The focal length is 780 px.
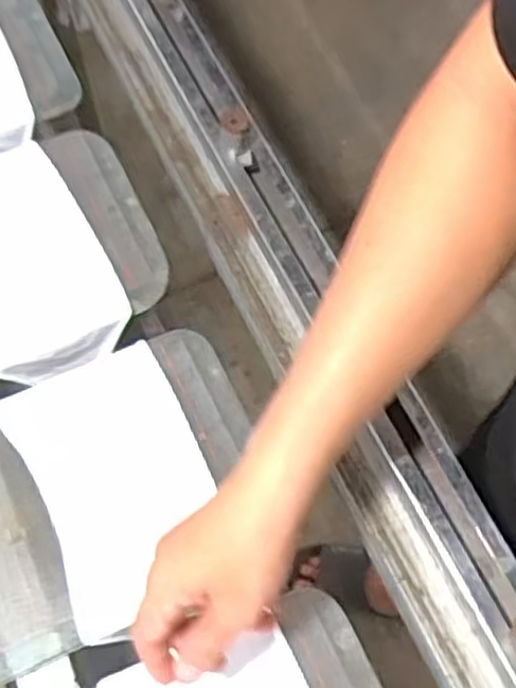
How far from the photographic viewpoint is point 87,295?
66.3 cm

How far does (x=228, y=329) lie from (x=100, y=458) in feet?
3.24

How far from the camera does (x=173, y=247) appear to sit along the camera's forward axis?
1.75 m

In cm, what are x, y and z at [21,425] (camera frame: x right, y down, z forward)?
(-18.3, 6.4, 60.1)

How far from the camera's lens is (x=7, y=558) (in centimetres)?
56.5

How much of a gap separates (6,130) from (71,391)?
292mm

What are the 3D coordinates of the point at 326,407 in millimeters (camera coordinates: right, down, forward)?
(37, 34, 417)

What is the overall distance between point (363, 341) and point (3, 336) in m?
0.36

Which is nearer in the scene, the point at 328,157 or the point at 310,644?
the point at 310,644

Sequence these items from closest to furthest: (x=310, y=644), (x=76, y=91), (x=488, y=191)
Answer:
(x=488, y=191)
(x=310, y=644)
(x=76, y=91)

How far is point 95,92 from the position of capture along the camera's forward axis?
1.63 metres

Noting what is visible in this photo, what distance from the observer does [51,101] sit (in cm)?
76.1

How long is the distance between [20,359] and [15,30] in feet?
1.18

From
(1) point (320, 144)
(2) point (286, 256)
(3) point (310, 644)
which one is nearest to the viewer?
(3) point (310, 644)

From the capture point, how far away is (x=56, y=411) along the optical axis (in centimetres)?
60.5

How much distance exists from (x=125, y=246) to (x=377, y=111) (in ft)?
4.23

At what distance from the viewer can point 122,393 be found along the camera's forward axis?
617mm

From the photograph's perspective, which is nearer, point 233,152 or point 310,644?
point 310,644

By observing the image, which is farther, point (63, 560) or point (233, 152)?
point (233, 152)

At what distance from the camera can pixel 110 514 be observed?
0.58 m

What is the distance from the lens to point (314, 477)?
42.5 centimetres

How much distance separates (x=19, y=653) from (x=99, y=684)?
62mm

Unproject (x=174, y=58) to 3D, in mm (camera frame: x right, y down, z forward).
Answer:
(-79, -267, 754)
